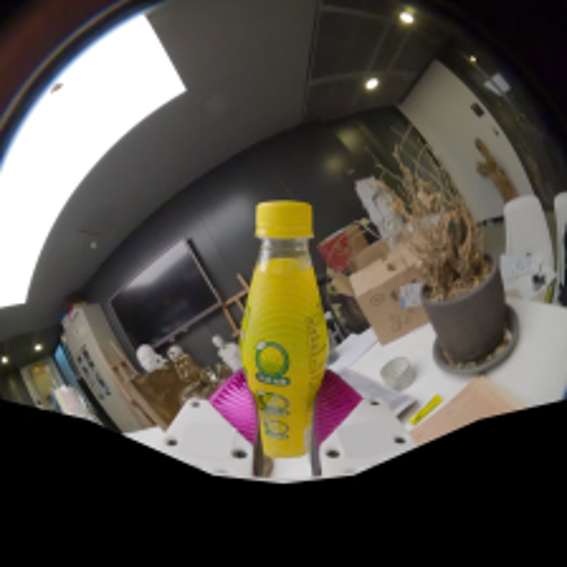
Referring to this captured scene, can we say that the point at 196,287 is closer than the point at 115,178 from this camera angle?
No

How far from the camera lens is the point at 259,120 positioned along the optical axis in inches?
74.19

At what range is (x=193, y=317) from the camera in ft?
7.766

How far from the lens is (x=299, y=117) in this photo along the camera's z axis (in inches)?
85.13

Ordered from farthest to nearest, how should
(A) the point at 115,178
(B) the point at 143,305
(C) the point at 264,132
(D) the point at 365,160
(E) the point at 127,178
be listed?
1. (D) the point at 365,160
2. (B) the point at 143,305
3. (C) the point at 264,132
4. (E) the point at 127,178
5. (A) the point at 115,178

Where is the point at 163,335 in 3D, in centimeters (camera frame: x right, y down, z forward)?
(-148.1, 64.6, 237.7)

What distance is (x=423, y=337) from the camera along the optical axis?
59.2 centimetres

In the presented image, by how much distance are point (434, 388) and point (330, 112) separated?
3.213 m

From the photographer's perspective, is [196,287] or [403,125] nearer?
[196,287]

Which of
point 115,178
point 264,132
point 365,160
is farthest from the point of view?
point 365,160

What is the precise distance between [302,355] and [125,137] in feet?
6.307

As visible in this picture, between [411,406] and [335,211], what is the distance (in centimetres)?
231.5

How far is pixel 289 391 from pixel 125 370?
328.4 centimetres

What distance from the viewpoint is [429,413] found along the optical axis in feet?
1.063

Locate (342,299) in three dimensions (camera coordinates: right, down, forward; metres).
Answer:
(0.547, 0.159, 2.002)

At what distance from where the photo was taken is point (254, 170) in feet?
7.807

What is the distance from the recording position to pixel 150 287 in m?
2.350

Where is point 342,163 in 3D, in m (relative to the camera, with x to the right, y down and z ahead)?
(0.728, -1.473, 2.379)

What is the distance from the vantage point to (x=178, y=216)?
240.0 centimetres

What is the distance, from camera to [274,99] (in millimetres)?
1622

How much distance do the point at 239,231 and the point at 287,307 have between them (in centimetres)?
243.0

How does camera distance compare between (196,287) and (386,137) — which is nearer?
(196,287)

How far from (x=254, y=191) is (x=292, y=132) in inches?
38.00
